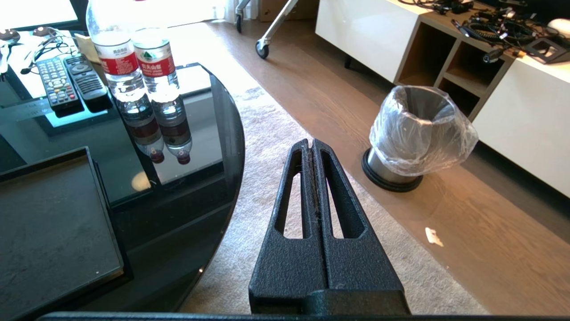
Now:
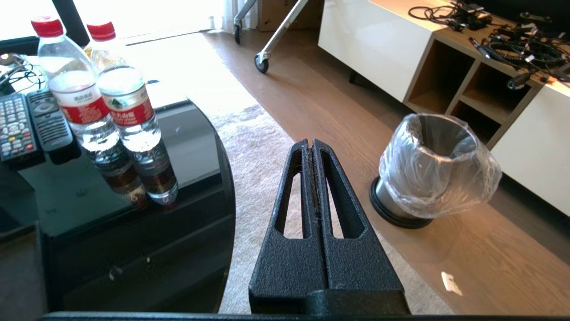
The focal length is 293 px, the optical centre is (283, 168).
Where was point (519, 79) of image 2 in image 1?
[493, 54]
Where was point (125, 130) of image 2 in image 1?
[153, 81]
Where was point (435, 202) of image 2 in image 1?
[419, 162]
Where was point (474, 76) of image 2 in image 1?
[456, 55]
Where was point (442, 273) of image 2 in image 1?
[426, 228]
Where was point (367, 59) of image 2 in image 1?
[361, 44]
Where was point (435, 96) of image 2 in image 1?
[423, 77]
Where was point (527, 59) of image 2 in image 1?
[501, 37]
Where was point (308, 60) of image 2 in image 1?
[306, 48]
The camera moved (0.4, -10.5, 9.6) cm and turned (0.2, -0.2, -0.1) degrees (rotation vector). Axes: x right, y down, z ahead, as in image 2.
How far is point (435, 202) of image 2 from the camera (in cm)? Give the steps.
Same point in image 1: (419, 162)
Lens distortion: small
With the camera's turn undone = (419, 162) rotated by (-0.2, 0.2, 0.1) degrees = (420, 163)
Parallax in y = 163 - 202 = -39 px
Pixels from centre = 163 - 168 = -5 px
Depth = (focal length * move down - pixels from centre * move ahead) / parallax = (293 * (-10.5) - (-5) * 9.6) / (-39) = (-3076.5 - (-48)) / (-39) = -3028.5 / (-39) = 77.7 cm
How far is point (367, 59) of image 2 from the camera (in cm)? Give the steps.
Same point in image 1: (361, 44)
Lens distortion: small
With the camera's turn undone = (361, 44) rotated by (-0.2, 0.2, 0.1) degrees = (362, 45)
Parallax in y = 45 - 59 = -14 px
Pixels from centre = 45 - 168 = -123 px
Depth = (focal length * move down - pixels from centre * move ahead) / parallax = (293 * (-10.5) - (-123) * 9.6) / (-14) = (-3076.5 - (-1180.8)) / (-14) = -1895.7 / (-14) = 135.4 cm
